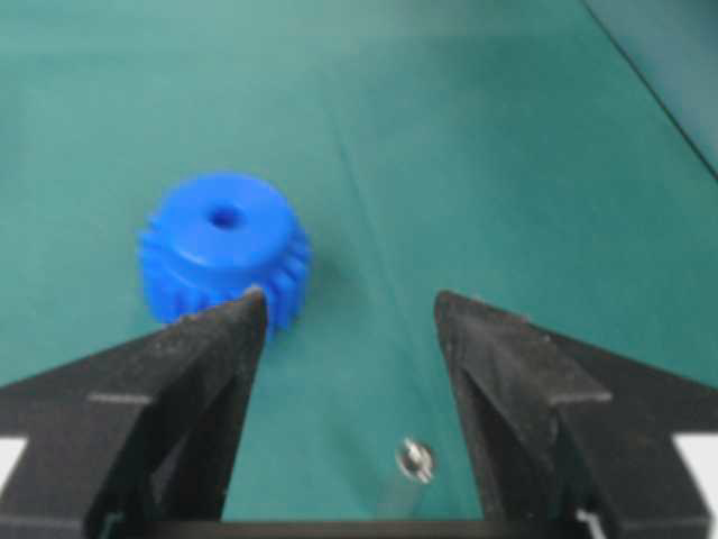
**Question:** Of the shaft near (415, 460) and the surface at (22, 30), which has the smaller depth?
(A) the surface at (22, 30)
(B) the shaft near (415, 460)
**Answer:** B

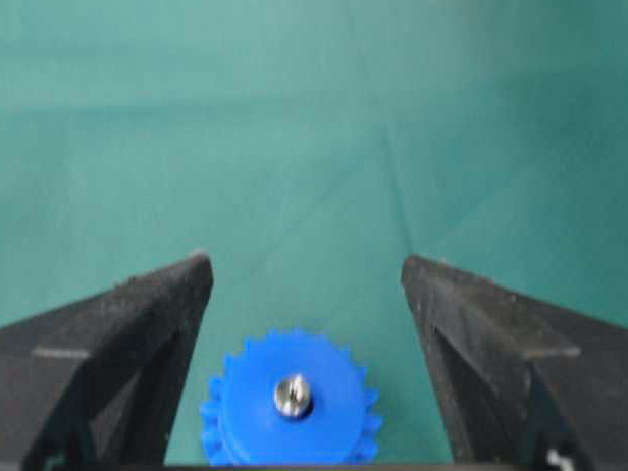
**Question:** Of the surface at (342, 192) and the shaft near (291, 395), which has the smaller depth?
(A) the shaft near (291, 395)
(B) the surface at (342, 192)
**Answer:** A

